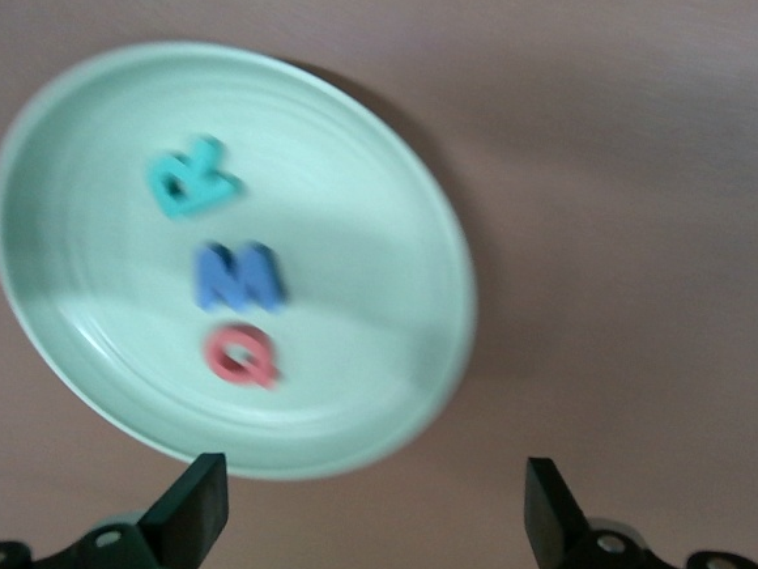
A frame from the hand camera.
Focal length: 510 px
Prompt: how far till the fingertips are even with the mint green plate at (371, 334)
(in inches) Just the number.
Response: 3

